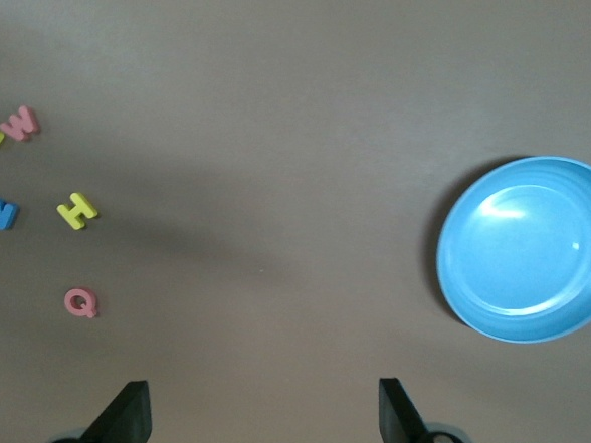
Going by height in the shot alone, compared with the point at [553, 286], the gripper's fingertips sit lower.
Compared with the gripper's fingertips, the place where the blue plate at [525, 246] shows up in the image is higher.
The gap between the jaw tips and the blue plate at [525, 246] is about 0.365 m.
